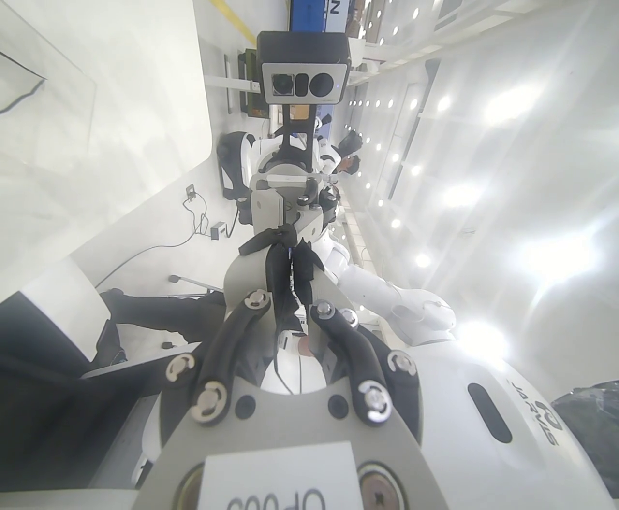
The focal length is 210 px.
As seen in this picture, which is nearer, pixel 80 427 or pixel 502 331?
pixel 80 427

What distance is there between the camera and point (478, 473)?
25.5cm

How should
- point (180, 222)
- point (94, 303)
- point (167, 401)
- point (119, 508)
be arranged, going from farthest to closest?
point (180, 222) > point (94, 303) > point (119, 508) > point (167, 401)

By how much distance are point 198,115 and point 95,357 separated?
70.7cm

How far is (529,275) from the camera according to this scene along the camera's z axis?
10.667ft

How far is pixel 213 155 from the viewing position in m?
2.102

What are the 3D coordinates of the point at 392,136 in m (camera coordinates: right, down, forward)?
(2.533, -3.114, 5.736)

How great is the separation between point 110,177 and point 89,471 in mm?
563

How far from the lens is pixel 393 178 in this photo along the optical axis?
224.84 inches

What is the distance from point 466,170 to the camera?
4.046m

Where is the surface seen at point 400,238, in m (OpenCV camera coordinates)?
(2.578, -0.376, 5.393)

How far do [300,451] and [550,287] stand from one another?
4.681 metres

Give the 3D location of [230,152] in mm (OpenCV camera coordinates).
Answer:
(-681, -1029, 2194)

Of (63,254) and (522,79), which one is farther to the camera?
(522,79)

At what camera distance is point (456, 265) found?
13.821ft

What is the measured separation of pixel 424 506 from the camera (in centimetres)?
4.3

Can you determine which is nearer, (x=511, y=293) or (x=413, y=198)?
(x=511, y=293)

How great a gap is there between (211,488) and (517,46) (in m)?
5.859

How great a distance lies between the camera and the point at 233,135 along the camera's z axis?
224.9 cm

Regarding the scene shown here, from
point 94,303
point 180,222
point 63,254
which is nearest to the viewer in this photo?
point 63,254

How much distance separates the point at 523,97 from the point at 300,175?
205.56 inches

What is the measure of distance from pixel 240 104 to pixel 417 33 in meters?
4.894

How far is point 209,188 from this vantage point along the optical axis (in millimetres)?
2055
